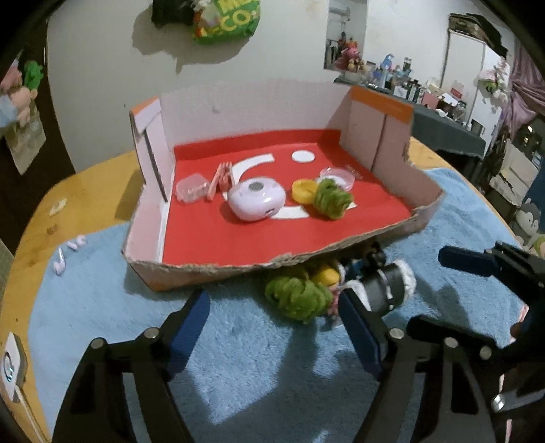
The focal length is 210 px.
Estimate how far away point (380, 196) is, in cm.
21.6
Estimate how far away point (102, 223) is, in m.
0.199
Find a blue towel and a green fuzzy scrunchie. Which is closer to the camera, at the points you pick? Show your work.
Blue towel: at (262, 377), depth ≈ 10.9 cm
Green fuzzy scrunchie: at (332, 200), depth ≈ 17.8 cm
Compare the depths: 10.9 < 17.8
Closer: blue towel
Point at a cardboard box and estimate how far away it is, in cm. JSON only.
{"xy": [186, 130], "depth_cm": 23.7}
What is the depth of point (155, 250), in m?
0.155
